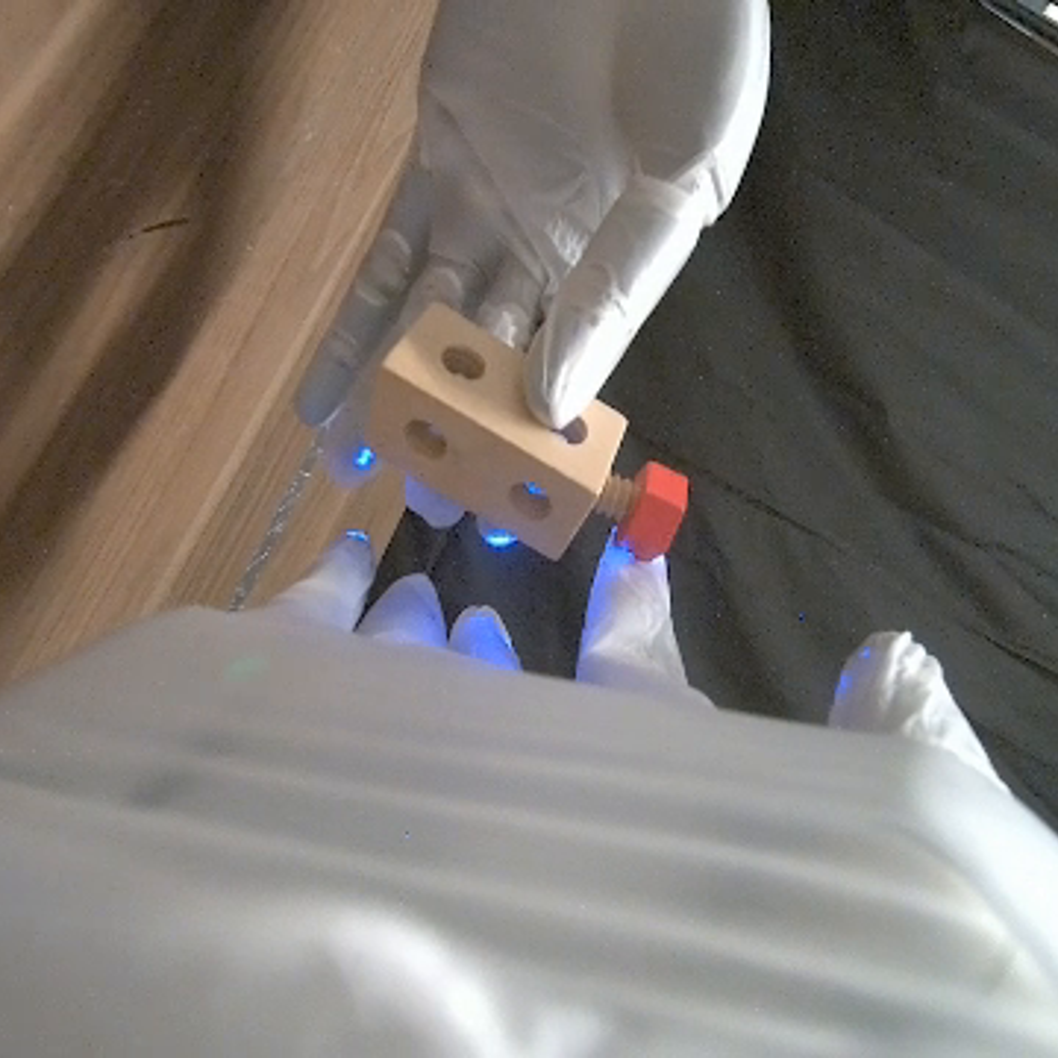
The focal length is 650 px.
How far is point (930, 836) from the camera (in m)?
0.061
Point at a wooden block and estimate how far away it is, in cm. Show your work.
Pixel: (524, 471)
Edges: (383, 363), (598, 496)
Span in pixels = √((598 − 383)² + (496 − 363)²) = 253 px
Real span ≈ 6.5 cm
Depth = focal length × real span / span in pixels = 650 × 6.5 / 253 = 16.7 cm
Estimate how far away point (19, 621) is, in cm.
24.0
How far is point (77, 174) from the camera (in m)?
0.193
